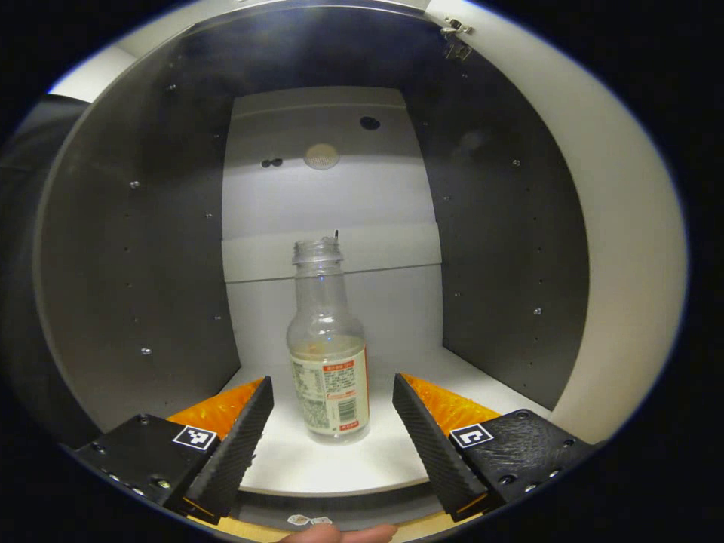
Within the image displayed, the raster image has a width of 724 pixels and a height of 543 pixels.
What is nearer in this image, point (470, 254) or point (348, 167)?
point (470, 254)

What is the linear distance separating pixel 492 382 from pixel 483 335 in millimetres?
69

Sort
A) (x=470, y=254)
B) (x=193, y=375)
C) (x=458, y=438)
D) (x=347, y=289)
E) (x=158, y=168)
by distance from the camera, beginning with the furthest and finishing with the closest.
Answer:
(x=347, y=289)
(x=470, y=254)
(x=193, y=375)
(x=158, y=168)
(x=458, y=438)

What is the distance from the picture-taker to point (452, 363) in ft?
1.00

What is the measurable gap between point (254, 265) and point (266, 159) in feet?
0.67

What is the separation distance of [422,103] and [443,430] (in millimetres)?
472

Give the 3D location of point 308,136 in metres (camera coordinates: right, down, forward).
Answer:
(-0.086, -0.266, 0.351)

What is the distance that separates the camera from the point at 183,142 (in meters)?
0.19

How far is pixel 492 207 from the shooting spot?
229mm

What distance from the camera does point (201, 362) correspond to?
22.2 cm

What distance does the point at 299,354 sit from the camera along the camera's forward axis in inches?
6.33

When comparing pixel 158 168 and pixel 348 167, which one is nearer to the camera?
pixel 158 168

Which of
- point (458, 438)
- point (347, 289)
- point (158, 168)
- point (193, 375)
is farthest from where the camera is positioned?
point (347, 289)

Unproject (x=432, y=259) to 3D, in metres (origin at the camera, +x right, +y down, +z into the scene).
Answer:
(0.114, -0.021, 0.375)

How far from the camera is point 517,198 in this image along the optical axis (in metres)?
0.19

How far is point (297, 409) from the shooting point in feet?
0.69

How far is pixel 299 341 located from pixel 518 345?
213mm

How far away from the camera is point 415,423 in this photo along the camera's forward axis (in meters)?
0.10

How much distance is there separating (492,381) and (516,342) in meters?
0.07

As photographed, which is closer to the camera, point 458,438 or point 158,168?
point 458,438

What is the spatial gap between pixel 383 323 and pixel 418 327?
6.2 cm

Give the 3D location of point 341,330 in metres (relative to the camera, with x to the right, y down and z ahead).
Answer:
(-0.014, 0.048, 0.167)

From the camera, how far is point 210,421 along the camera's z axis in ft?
0.24
